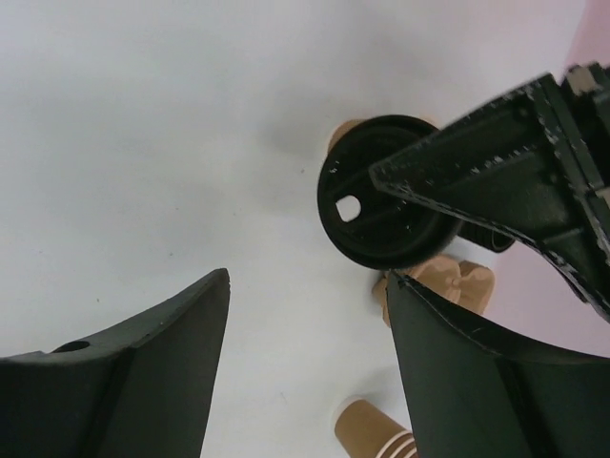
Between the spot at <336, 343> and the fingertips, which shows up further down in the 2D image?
the spot at <336, 343>

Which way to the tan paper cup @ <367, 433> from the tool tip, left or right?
right

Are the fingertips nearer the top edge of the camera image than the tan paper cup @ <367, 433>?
yes

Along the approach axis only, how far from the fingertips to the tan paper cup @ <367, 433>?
about 16 millimetres

